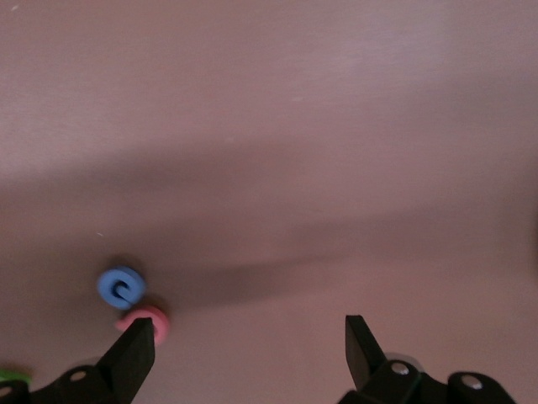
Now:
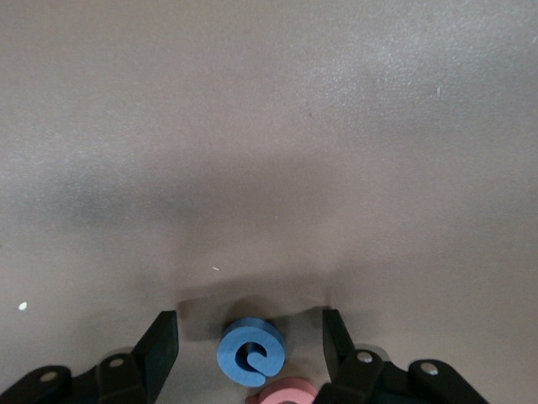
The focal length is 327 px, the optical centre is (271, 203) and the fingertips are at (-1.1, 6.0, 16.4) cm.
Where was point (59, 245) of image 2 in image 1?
out of view
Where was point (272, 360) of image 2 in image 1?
[132, 292]
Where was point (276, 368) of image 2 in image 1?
[135, 297]
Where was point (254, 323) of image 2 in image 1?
[123, 269]
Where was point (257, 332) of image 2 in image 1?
[124, 275]
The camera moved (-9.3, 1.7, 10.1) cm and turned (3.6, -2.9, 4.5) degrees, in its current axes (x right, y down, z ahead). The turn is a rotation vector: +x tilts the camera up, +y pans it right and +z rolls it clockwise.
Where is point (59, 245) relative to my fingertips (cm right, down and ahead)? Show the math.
In image 1: out of view, so can't triangulate
Depth ≈ 15.2 cm
Right of the camera ≈ -10.0 cm
Down from the camera ≈ 2.0 cm
Offset = (right, down, depth) - fingertips = (-10.0, 2.0, 15.2) - (-1.1, 6.0, 16.4) = (-8.9, -4.0, -1.2) cm
Would closing now pinch that exact spot? no
